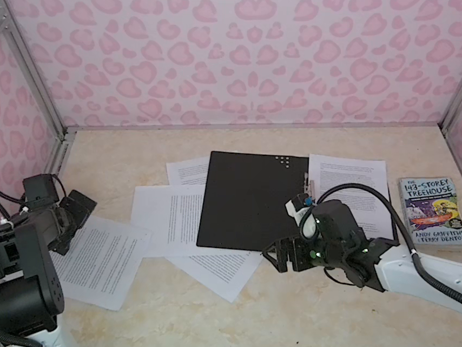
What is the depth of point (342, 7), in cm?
98.7
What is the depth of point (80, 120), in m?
1.257
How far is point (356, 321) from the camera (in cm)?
86.5
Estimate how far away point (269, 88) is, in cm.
116.7
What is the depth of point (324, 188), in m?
1.086
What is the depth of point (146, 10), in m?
0.987
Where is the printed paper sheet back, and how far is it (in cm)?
(184, 172), 112.9 cm
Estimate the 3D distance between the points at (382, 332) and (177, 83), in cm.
80.7
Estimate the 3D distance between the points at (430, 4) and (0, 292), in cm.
105.1
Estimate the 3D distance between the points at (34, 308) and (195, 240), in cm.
51.3
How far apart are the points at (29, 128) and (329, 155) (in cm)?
85.1
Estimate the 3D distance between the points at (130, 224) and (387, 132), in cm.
79.3
